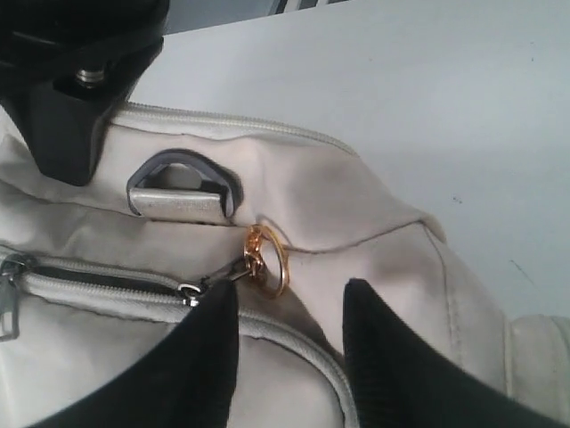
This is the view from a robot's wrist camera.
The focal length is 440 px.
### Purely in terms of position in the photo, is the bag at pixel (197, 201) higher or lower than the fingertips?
Higher

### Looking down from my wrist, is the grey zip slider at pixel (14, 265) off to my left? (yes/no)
Yes

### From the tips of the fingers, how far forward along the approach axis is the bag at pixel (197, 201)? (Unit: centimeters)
6.2 cm

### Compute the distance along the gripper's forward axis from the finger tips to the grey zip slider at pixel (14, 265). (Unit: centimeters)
4.8 cm

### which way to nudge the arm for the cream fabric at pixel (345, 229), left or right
Right

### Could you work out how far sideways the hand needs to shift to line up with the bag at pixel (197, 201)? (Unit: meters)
Left: 0.036 m

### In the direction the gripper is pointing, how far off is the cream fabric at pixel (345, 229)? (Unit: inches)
1.4 in

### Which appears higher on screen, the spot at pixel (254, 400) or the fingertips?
The fingertips

